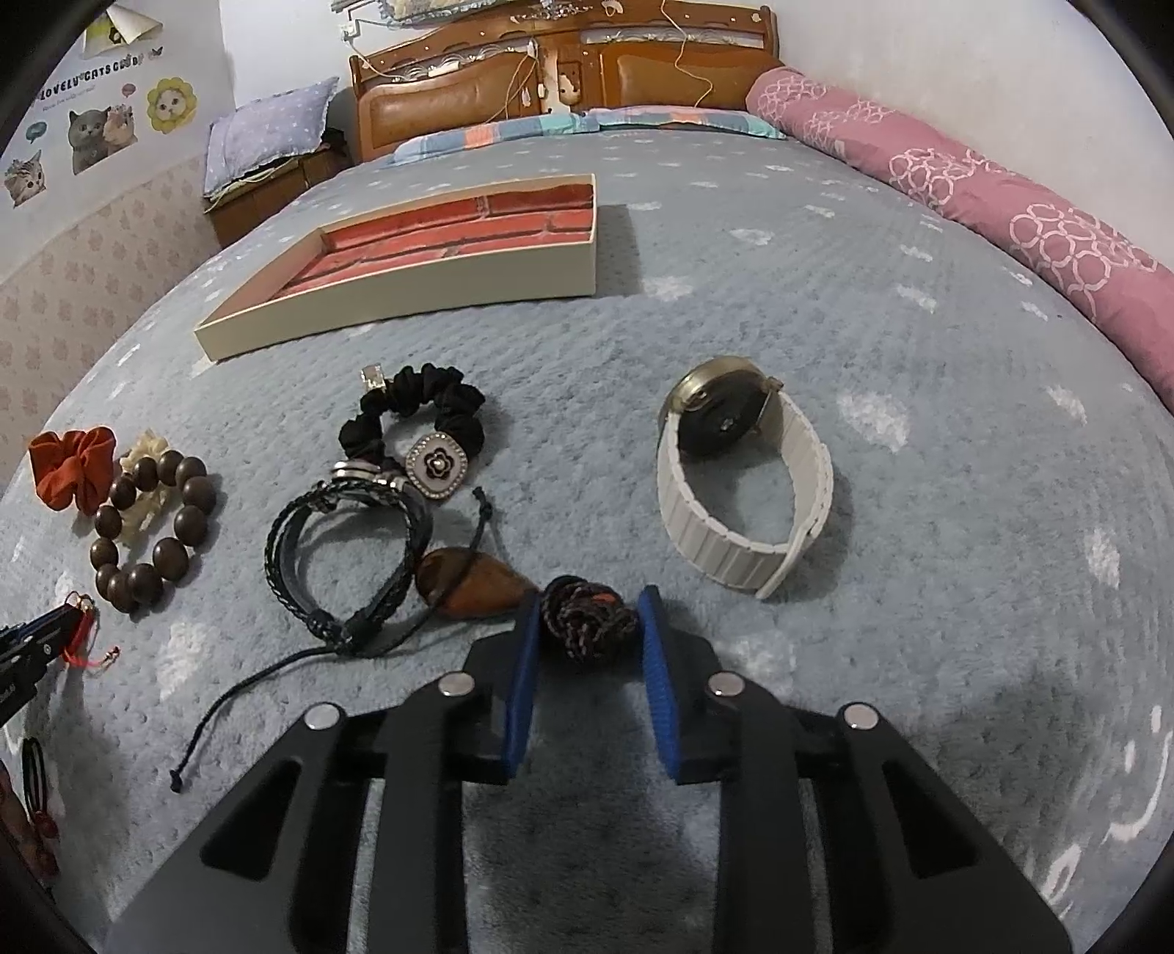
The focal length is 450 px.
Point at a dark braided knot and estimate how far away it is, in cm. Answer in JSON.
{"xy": [587, 624], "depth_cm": 11.1}
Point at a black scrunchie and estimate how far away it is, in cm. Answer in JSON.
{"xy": [446, 409], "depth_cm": 17.0}
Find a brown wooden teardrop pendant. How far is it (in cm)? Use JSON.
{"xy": [469, 580], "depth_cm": 13.0}
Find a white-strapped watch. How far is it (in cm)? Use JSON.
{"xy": [682, 514], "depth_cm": 12.3}
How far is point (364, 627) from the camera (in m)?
0.117
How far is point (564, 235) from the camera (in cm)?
33.5
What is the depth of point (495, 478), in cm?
16.5
